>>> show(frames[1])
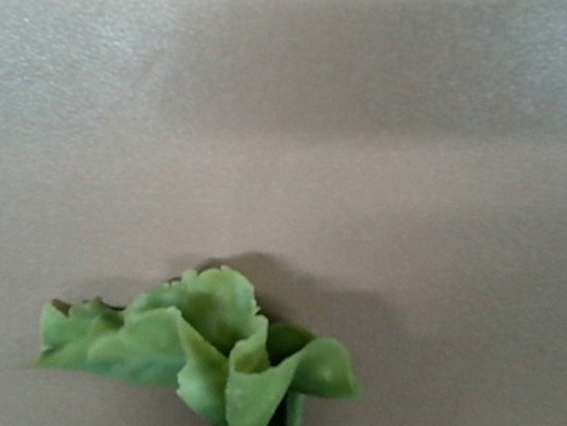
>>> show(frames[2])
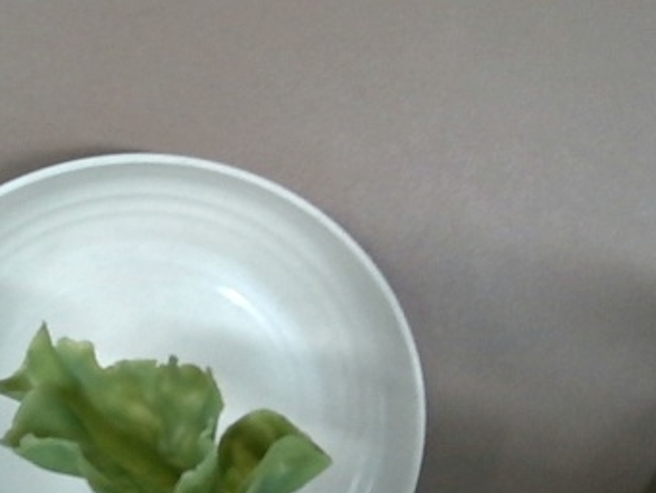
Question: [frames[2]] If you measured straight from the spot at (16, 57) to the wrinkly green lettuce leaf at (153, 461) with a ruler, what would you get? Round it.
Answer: Just about 17 centimeters.

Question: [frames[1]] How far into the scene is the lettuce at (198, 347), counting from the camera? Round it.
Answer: It's about 13 centimeters away.

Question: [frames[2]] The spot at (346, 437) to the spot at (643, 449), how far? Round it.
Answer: 14 centimeters

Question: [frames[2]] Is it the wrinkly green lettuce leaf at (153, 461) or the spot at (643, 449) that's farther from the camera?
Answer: The spot at (643, 449) is farther.

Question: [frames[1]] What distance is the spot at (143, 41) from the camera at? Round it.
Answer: 14 centimeters.

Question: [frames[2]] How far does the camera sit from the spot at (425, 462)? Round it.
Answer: It's 30 centimeters away.

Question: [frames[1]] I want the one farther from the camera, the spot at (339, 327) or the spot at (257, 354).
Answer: Probably the spot at (339, 327).

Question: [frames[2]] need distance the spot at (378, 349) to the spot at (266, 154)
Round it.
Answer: Somewhere around 8 centimeters.

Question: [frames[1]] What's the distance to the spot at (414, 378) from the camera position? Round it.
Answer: Around 16 centimeters.

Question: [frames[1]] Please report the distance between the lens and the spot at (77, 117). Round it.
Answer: Somewhere near 14 centimeters.

